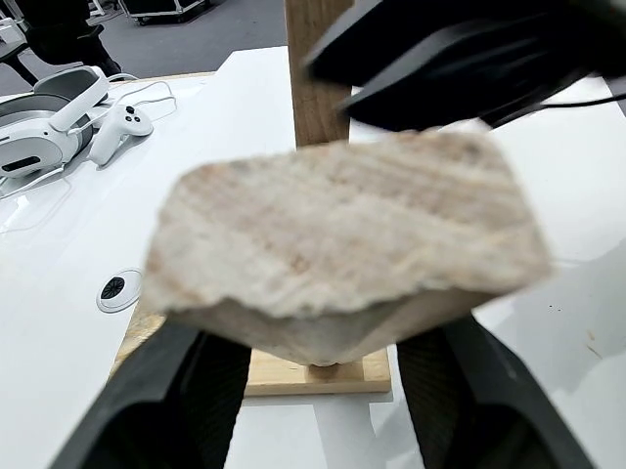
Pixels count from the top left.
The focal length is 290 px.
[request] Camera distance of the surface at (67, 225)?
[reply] 0.404 meters.
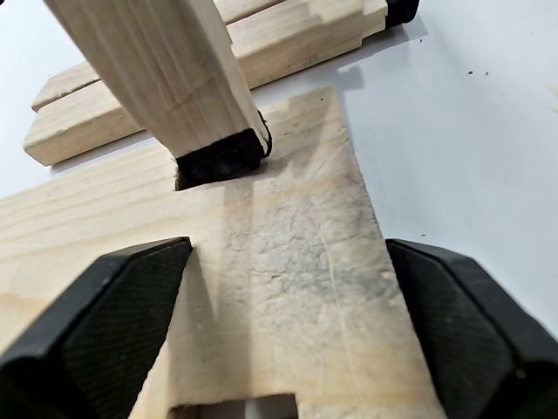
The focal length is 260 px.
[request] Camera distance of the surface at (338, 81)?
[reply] 0.150 meters.
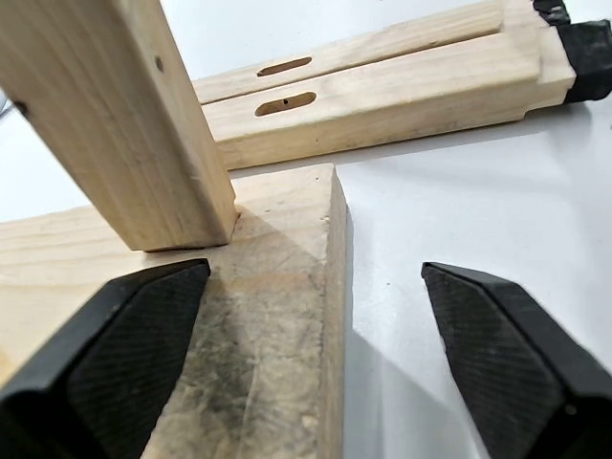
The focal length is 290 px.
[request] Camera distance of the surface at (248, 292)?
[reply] 0.087 meters.
